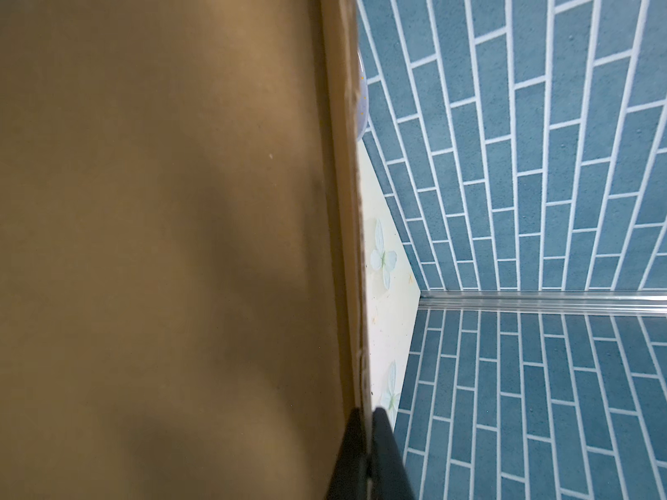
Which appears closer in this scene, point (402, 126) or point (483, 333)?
point (402, 126)

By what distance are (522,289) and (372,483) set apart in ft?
2.195

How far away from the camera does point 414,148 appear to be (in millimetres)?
468

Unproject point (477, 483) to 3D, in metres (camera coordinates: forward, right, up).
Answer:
(0.466, 0.259, -0.391)

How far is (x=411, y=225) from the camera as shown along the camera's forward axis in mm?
580

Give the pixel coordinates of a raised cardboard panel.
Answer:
(131,216)

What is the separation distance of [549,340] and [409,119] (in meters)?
0.514

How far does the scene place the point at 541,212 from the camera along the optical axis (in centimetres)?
45.2

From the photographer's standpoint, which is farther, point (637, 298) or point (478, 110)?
point (637, 298)

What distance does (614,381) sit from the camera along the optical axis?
0.454 m

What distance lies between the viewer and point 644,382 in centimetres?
43.1

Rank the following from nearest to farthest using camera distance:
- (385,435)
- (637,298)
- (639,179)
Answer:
(385,435) → (639,179) → (637,298)

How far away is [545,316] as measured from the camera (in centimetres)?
58.5

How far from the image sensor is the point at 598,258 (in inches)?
18.50

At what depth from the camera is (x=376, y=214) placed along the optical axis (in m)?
0.496

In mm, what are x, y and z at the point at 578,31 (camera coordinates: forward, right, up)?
(299, 279, 232)

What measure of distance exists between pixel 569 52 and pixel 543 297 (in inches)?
17.99

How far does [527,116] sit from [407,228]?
0.916 ft
